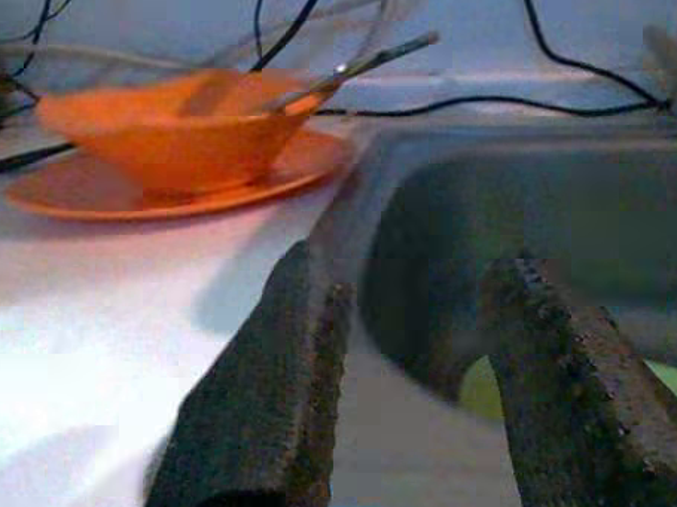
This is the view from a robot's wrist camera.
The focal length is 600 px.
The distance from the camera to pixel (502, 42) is 21in.
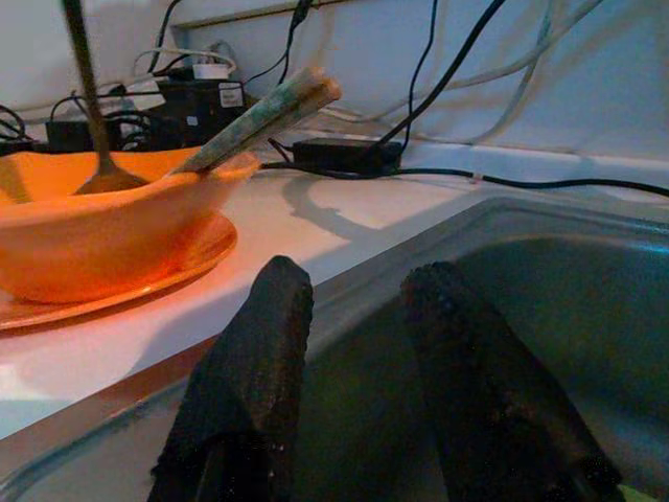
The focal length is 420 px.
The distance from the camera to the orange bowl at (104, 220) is 7in.
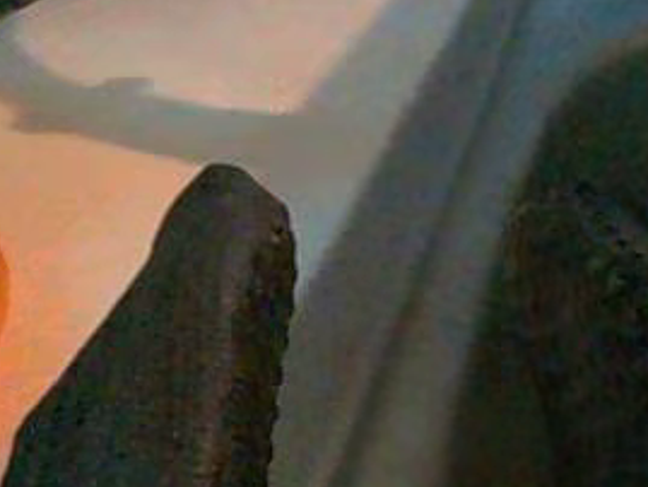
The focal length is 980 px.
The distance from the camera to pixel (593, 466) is 3in.
